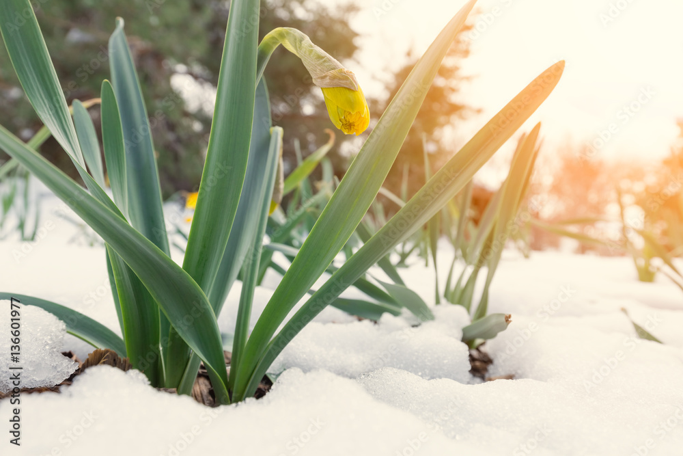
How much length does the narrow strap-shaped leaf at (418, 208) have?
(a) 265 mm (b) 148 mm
(a) 265 mm
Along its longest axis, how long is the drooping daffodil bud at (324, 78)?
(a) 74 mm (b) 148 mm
(a) 74 mm
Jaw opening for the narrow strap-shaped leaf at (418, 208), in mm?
15 mm
